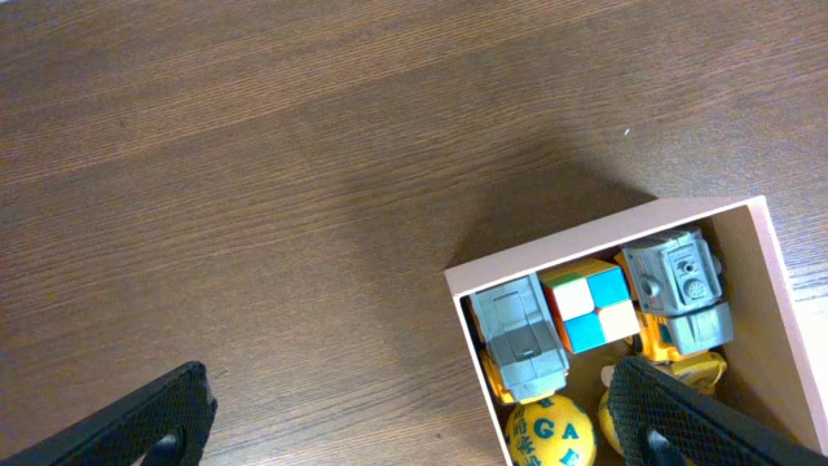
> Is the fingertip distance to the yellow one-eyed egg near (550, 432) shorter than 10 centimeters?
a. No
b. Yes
a
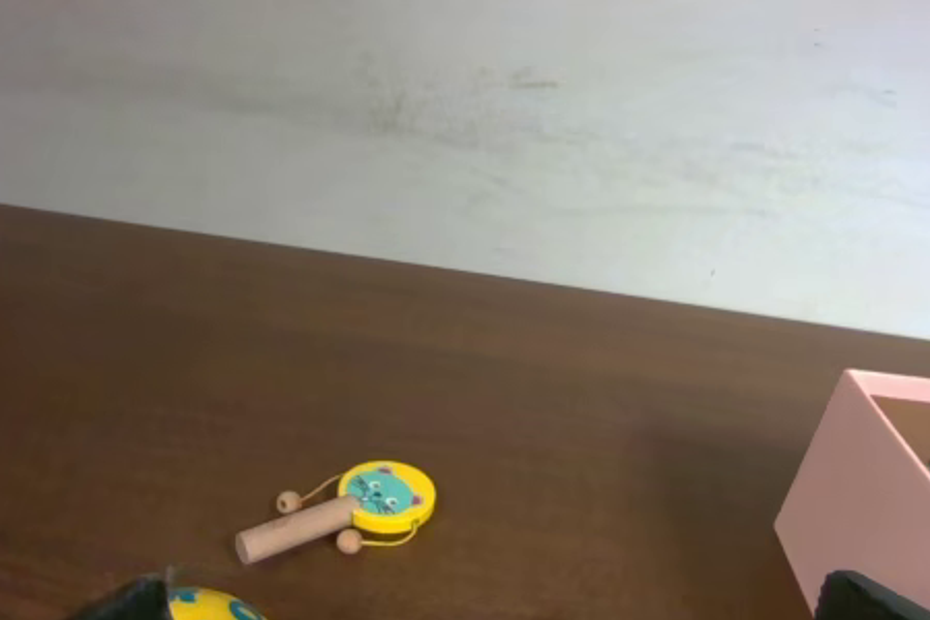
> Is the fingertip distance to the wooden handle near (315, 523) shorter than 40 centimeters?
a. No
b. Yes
b
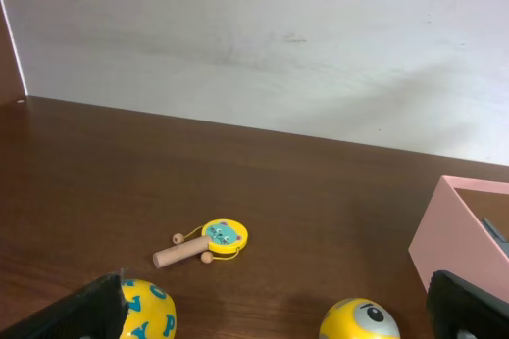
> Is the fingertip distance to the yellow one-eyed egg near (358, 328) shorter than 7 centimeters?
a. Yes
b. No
b
